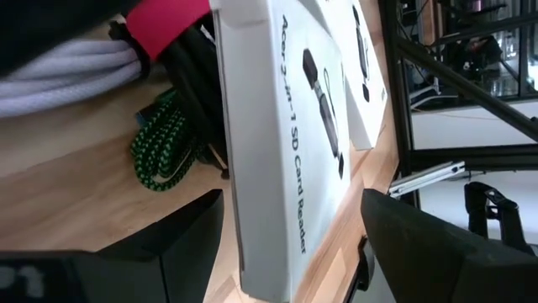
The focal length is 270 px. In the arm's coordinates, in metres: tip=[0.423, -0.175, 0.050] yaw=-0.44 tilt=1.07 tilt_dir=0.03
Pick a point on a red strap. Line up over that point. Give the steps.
Red strap: at (160, 18)
Going straight down, the gripper lands at: (295, 201)
Gap right in the image ≈ -0.048 m
Gap up in the image ≈ 0.060 m
Image right, in the arm's axes = (cos(yaw), sin(yaw)) = (cos(-0.44), sin(-0.44)) = (0.905, -0.426)
Image up, in the arm's axes = (-sin(yaw), cos(yaw)) = (0.426, 0.905)
Move = gap right * image right + gap up * image up = -0.048 * (0.905, -0.426) + 0.060 * (0.426, 0.905) = (-0.018, 0.075) m
New position = tip + move = (0.423, -0.175) + (-0.018, 0.075) = (0.405, -0.100) m
Length of the move = sqrt((-0.018)^2 + 0.075^2) = 0.077 m
Lined up before the move (within 0.02 m)? 0.077 >= 0.02, so no
